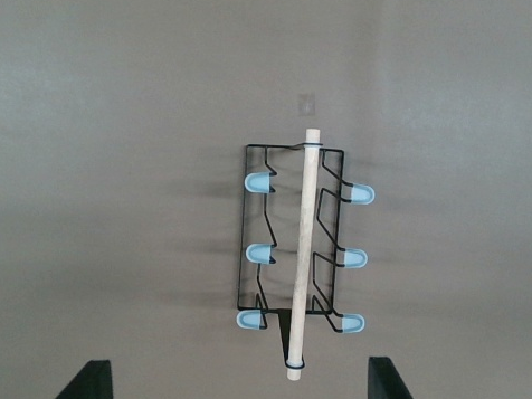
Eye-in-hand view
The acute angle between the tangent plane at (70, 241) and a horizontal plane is 0 degrees.
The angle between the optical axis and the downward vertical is 6 degrees.
